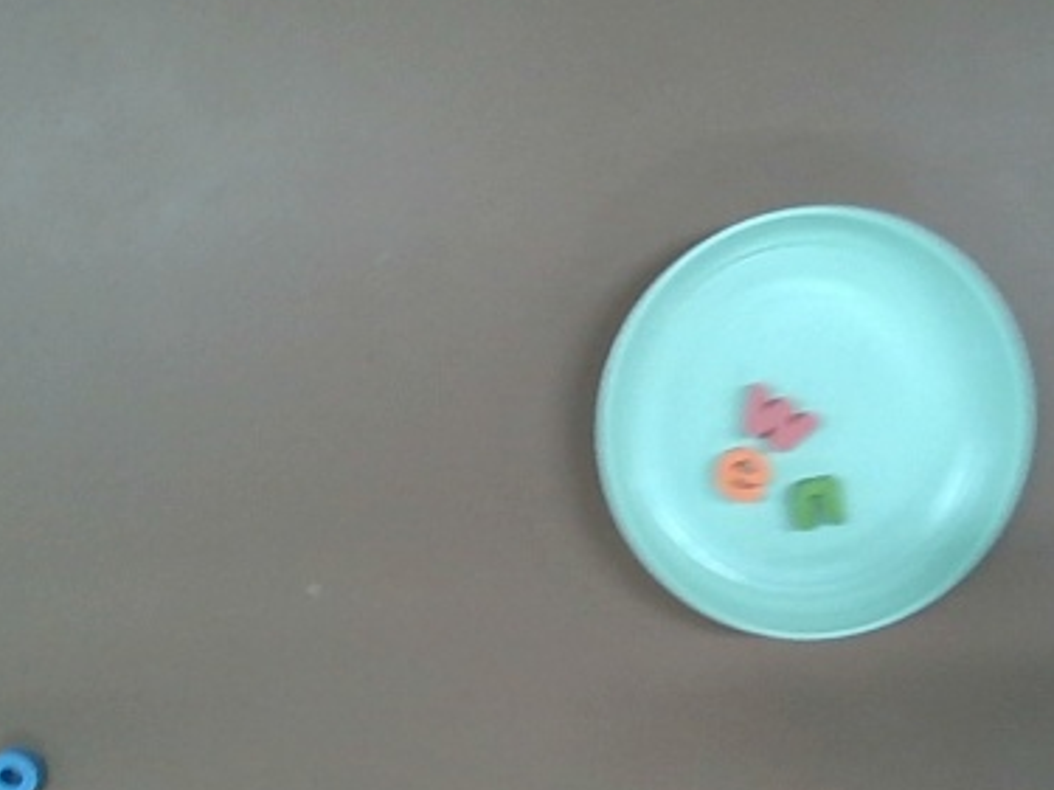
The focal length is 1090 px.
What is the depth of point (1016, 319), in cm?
51.5
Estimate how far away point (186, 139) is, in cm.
48.6
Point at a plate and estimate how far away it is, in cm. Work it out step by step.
Location: (819, 383)
Edge pixels: (597, 421), (1032, 421)
Size in the image = 1032 - 597 = 435 px
Real size ~ 20.1 cm
Distance = focal length * real size / size in the image = 1090 * 20.1 / 435 = 50.4 cm
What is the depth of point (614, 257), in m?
0.503
